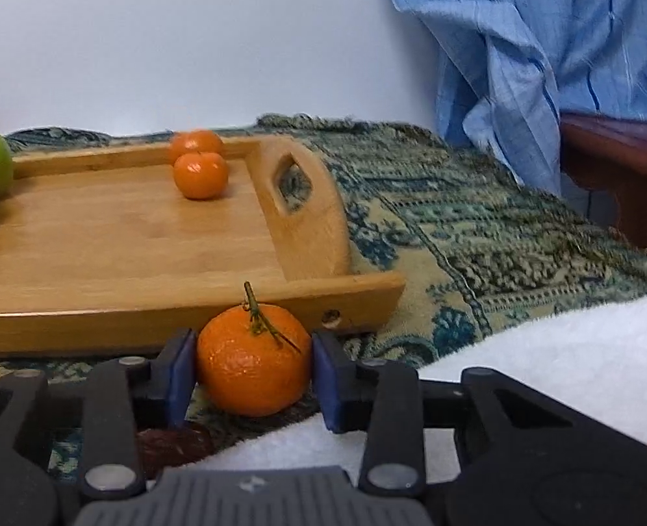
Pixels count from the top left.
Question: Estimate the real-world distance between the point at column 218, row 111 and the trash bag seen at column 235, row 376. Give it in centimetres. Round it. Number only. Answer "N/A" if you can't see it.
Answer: N/A

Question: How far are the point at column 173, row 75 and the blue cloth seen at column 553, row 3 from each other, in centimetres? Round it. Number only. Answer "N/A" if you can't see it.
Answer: 62

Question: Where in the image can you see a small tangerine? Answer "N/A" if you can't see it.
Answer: column 252, row 360

